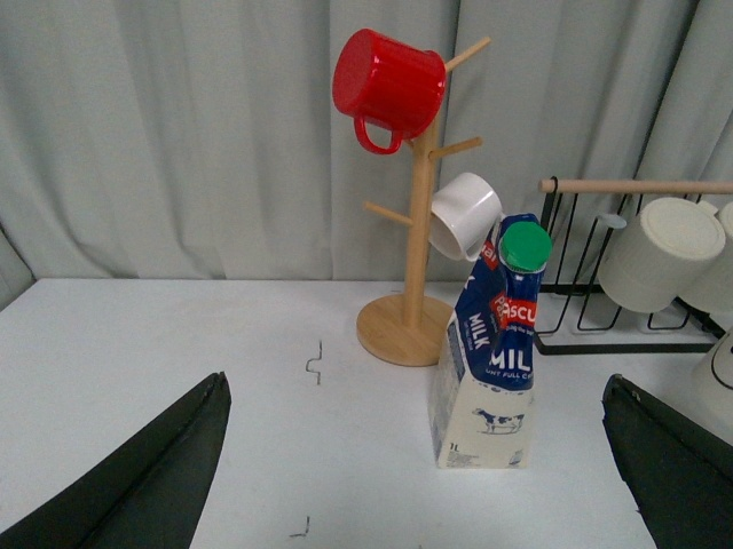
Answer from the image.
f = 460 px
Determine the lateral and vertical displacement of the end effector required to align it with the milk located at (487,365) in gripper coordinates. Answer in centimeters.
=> Right by 7.2 cm / down by 13.1 cm.
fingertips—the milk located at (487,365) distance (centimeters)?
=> 21.7 cm.
